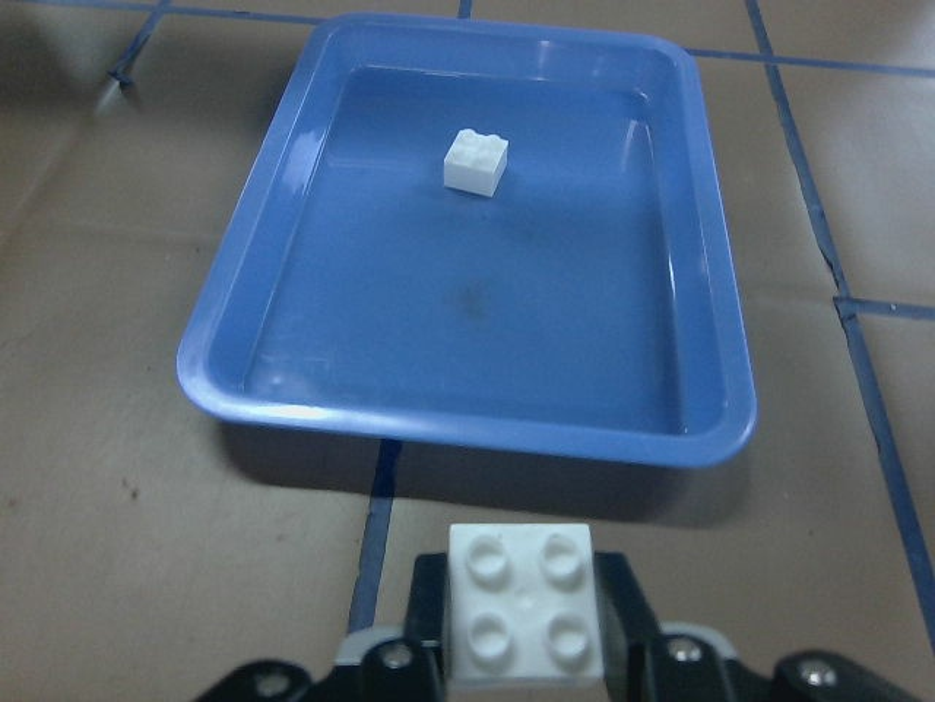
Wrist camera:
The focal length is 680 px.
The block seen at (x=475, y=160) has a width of 3.8 cm.
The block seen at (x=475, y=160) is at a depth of 41.1 cm.
